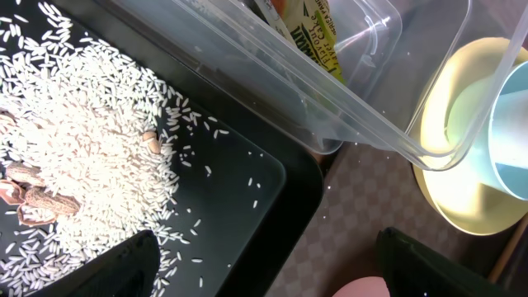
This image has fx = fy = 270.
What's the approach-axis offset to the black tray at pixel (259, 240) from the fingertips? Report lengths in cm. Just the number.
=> 8.0
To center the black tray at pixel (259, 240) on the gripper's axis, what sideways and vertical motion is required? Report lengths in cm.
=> left by 0.4, then down by 7.9
